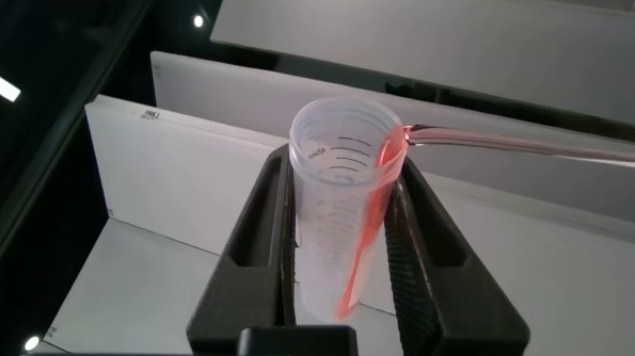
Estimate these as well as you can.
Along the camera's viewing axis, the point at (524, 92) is 1.3 m out.
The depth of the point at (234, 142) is 0.8 m.
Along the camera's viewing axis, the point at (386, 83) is 1.4 m out.
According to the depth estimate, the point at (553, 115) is 1.3 m from the camera.
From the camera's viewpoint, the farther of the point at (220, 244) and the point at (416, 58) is the point at (416, 58).
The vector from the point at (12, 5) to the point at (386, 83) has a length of 2.4 m.
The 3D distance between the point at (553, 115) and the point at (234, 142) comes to 1.2 m.
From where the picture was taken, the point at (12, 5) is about 2.1 m away.
